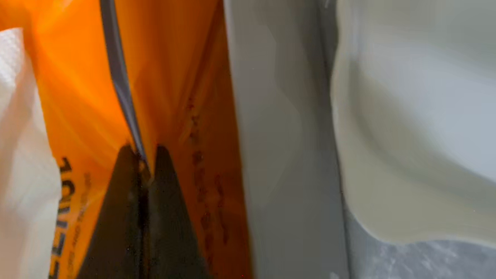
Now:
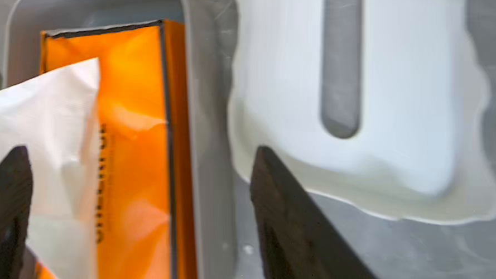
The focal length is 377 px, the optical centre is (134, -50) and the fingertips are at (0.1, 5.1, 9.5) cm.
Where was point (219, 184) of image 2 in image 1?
[323, 228]
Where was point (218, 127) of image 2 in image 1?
[317, 119]
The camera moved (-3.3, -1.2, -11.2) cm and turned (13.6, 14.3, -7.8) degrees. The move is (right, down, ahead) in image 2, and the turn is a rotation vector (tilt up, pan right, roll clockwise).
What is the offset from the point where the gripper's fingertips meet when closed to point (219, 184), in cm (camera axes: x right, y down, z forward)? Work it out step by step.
In image 1: (323, 228)
Lens distortion: small
Without the rotation = (323, 228) rotated by (-13.6, -14.3, 7.8) degrees = (197, 385)
Parallax in y = 385 − 184 = 201 px
Pixels from centre = 385 − (-50) = 435 px
Depth = (focal length × move down − pixels from centre × move ahead) ÷ parallax = (377 × (-1.2) − 435 × (-11.2)) ÷ 201 = (-452.4 − (-4872)) ÷ 201 = 4419.6 ÷ 201 = 22.0 cm
Right of the camera ≈ 4.9 cm
Down from the camera ≈ 12.8 cm
Offset = (right, down, depth) − fingertips = (4.9, 12.8, 22.0) − (0.1, 5.1, 9.5) = (4.8, 7.7, 12.5) cm
Would the fingertips close on that exact spot? no
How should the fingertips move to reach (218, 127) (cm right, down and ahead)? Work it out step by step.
In image 1: (317, 119)
Lens distortion: small
Without the rotation = (317, 119) rotated by (-13.6, -14.3, 7.8) degrees = (198, 241)
Parallax in y = 241 − 127 = 114 px
Pixels from centre = 241 − (-50) = 291 px
Depth = (focal length × move down − pixels from centre × move ahead) ÷ parallax = (377 × (-1.2) − 291 × (-11.2)) ÷ 114 = (-452.4 − (-3259.2)) ÷ 114 = 2806.8 ÷ 114 = 24.6 cm
Right of the camera ≈ 5.5 cm
Down from the camera ≈ 10.8 cm
Offset = (right, down, depth) − fingertips = (5.5, 10.8, 24.6) − (0.1, 5.1, 9.5) = (5.4, 5.7, 15.1) cm
Would the fingertips close on that exact spot? no
